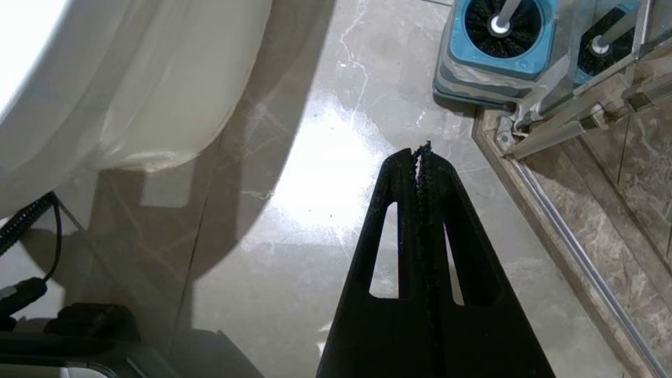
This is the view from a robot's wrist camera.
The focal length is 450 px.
Please give distance of the surface at (238, 82) from the surface at (613, 292). Tell me briefly.
The distance from the surface at (238, 82) to the surface at (613, 292) is 52.7 cm.
Please give distance of the surface at (199, 333) from the surface at (62, 271). Tell me briefly.
The distance from the surface at (199, 333) to the surface at (62, 271) is 19.5 cm.
Please give distance of the surface at (53, 160) from the surface at (222, 253). Tell me briefly.
The distance from the surface at (53, 160) to the surface at (222, 253) is 32.6 cm.
Guess how far the surface at (199, 333) is from the lens. Tell me briefly.
In this image, the depth of the surface at (199, 333) is roughly 59.2 cm.
The surface at (613, 292) — depth? Tell me briefly.
The distance from the camera to the surface at (613, 292) is 52.0 cm.
Tell me the distance from the viewpoint to the surface at (62, 271). Tell me briefly.
The camera is separated from the surface at (62, 271) by 61.0 cm.
Has the surface at (222, 253) got more than 100 cm of space between it and the camera?
Nope.
